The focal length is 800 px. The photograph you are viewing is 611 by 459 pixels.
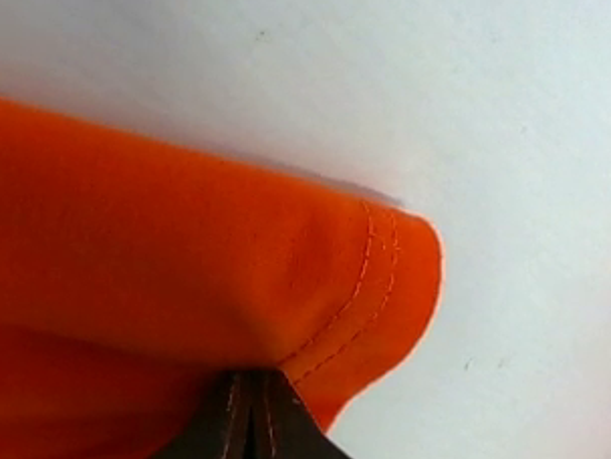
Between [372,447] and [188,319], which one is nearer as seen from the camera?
[188,319]

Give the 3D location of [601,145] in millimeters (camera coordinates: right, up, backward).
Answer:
(65, 18, -181)

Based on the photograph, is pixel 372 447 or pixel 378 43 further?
pixel 372 447

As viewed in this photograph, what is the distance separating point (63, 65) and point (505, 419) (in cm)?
16.7

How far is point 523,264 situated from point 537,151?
0.101ft

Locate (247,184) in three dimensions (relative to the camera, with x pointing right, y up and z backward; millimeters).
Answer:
(-9, 7, -126)

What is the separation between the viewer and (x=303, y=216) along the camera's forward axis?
0.135 m

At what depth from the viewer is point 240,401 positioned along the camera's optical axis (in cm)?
11.7

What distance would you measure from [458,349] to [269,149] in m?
0.087

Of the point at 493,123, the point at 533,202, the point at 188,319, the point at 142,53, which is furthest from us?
the point at 533,202

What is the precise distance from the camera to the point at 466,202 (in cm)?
16.4

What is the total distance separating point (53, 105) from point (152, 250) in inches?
1.07

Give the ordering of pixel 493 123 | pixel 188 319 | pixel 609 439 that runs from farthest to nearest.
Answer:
pixel 609 439
pixel 493 123
pixel 188 319

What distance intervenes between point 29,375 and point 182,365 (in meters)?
0.026

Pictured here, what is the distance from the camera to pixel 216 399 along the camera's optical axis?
11.9 centimetres

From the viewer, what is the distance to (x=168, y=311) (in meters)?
0.127

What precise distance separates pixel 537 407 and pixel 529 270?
0.059 metres

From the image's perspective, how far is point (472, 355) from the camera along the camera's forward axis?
0.643 ft

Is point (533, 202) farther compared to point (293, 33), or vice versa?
point (533, 202)

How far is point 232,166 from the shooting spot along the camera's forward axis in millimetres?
124

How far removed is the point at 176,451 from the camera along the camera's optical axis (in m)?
0.095

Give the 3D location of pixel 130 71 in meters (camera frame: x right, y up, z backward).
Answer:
(-0.024, 0.021, -0.107)

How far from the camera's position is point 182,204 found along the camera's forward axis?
119 millimetres
